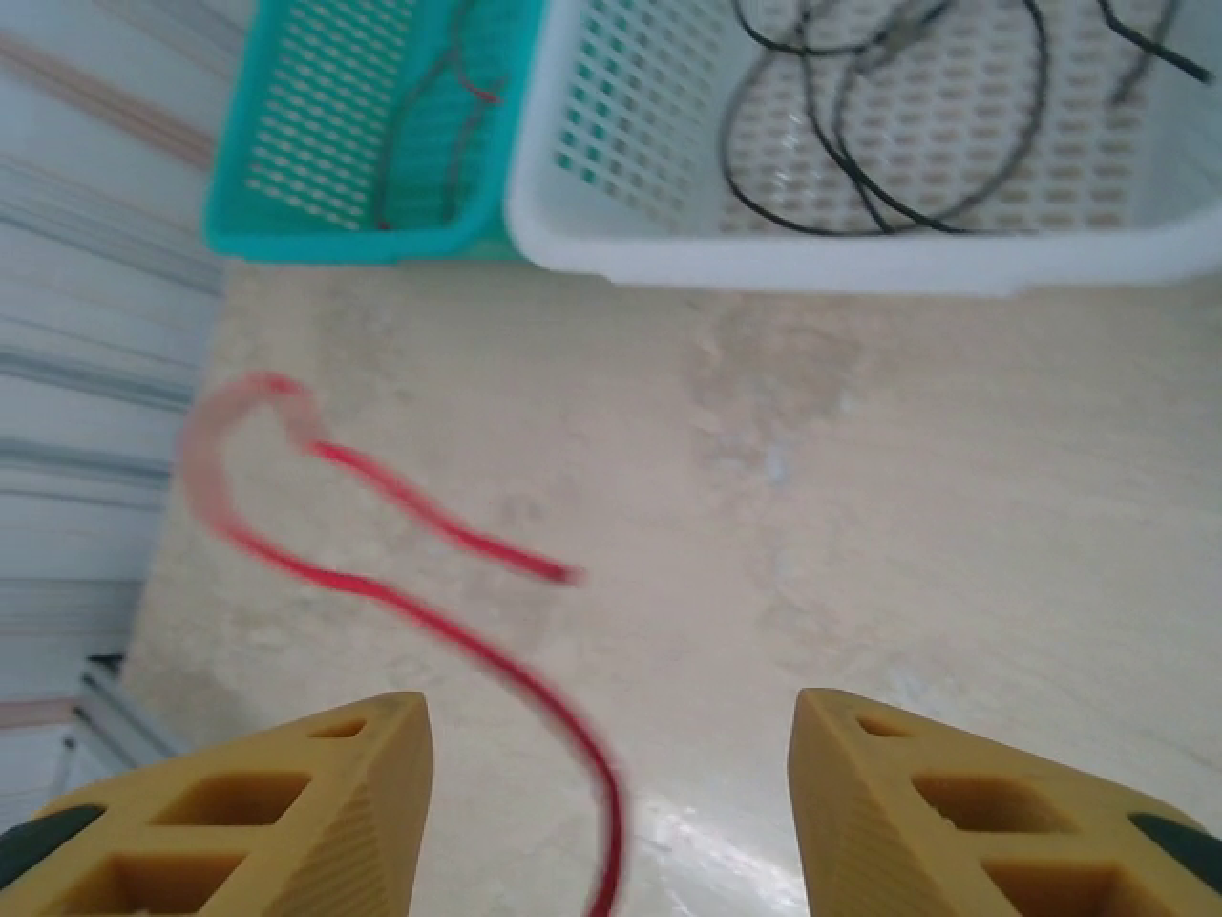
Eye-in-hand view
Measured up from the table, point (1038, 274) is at 4.1 in.
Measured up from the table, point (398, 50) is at 0.7 in.
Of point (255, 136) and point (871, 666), point (255, 136) is higher.
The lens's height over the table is 12.8 in.
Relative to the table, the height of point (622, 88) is 2.7 in.
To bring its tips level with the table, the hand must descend 9.6 in.
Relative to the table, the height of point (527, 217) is 4.2 in.
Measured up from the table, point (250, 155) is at 3.6 in.
